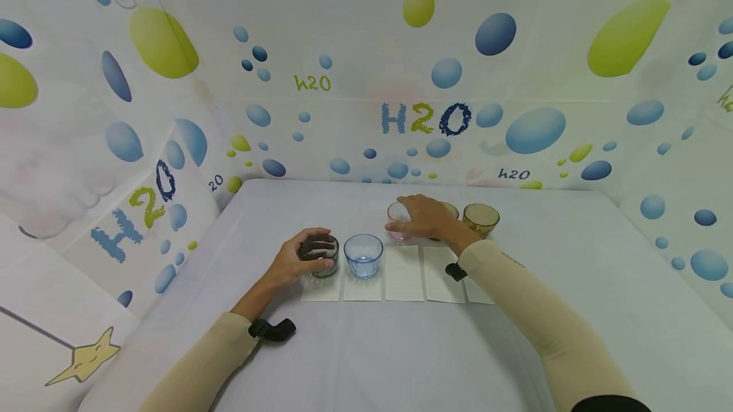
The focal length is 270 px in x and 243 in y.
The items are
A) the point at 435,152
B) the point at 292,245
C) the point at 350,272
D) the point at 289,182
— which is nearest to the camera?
the point at 292,245

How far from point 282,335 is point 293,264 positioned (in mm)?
122

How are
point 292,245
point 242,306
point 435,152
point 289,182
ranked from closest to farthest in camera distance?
point 242,306 → point 292,245 → point 435,152 → point 289,182

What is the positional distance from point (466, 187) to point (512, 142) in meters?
0.180

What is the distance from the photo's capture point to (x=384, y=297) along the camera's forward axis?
0.507 metres

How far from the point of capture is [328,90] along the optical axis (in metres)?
0.589

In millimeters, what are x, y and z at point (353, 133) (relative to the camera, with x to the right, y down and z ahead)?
(-51, -193, 665)

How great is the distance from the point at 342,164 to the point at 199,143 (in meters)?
0.343

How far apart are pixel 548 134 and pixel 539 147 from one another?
35 millimetres

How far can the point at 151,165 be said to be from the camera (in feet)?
1.421

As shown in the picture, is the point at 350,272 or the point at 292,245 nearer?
the point at 292,245

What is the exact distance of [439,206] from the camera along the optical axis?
1.739 feet

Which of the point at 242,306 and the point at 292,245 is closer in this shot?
the point at 242,306

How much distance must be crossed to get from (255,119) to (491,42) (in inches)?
20.81

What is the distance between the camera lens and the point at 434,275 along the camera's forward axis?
54.6 centimetres

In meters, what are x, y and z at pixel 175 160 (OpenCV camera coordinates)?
(-0.381, -0.094, 0.525)

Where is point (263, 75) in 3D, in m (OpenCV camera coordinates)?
(-0.231, -0.298, 0.569)

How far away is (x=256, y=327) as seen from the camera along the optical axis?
1.400ft

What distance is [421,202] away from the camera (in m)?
0.553

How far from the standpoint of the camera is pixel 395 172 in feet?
2.466

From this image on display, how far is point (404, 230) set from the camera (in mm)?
539

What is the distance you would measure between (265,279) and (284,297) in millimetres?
72
